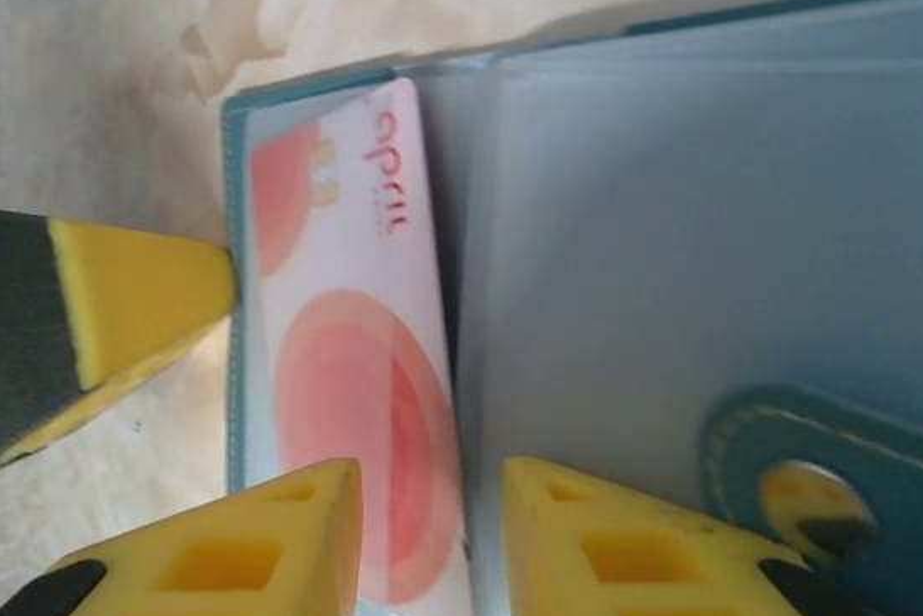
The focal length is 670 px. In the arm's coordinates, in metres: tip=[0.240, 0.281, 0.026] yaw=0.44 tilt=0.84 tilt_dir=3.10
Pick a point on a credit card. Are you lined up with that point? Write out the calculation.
Credit card: at (345, 385)
Spot straight below the gripper: (463, 476)
Gap right in the image: about -0.028 m
Gap up in the image: about 0.009 m
Image right, in the arm's axes = (cos(yaw), sin(yaw)) = (cos(0.44), sin(0.44)) = (0.905, 0.426)
Image up, in the arm's axes = (-sin(yaw), cos(yaw)) = (-0.426, 0.905)
Move = gap right * image right + gap up * image up = -0.028 * (0.905, 0.426) + 0.009 * (-0.426, 0.905) = (-0.029, -0.004) m
New position = tip + move = (0.240, 0.281) + (-0.029, -0.004) = (0.211, 0.277) m
Length of the move = sqrt((-0.029)^2 + (-0.004)^2) = 0.029 m
Lined up (within 0.02 m)? 0.029 >= 0.02, so no
